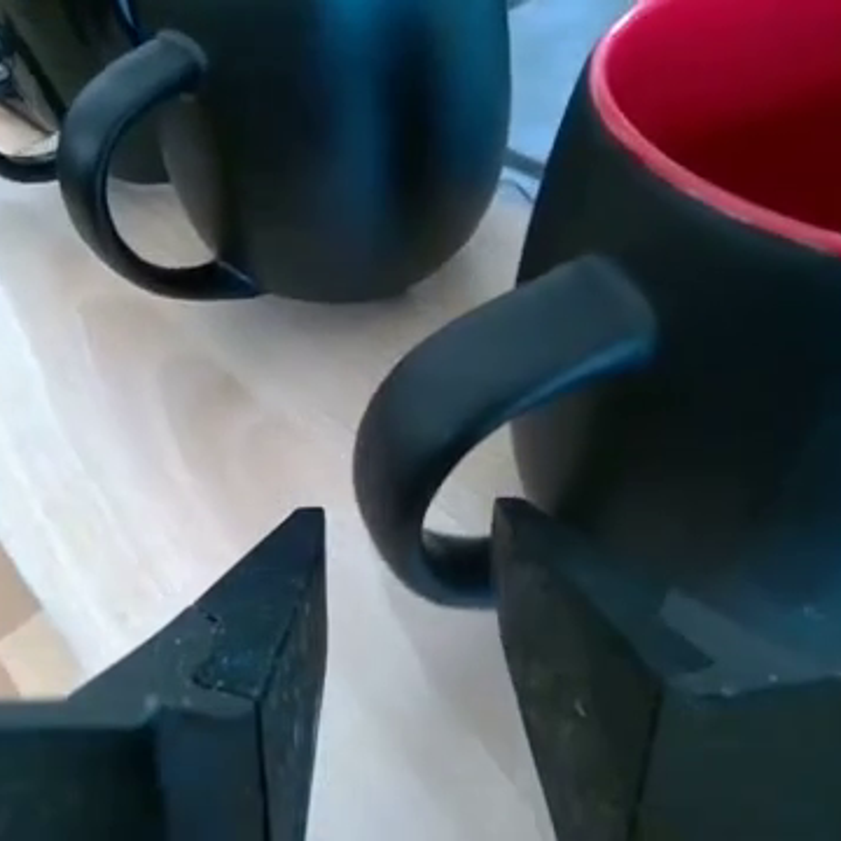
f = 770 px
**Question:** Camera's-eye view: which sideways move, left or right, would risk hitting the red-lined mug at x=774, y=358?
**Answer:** Right

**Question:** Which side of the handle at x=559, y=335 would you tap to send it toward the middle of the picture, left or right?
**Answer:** Right

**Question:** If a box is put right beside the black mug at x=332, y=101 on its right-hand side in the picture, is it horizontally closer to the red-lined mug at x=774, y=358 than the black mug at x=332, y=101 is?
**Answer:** Yes

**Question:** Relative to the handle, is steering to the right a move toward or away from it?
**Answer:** Toward

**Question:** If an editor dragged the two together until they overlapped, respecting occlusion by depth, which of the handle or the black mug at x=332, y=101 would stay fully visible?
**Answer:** The handle

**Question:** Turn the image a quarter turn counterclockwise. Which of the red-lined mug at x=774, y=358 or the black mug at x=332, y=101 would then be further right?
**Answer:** The red-lined mug

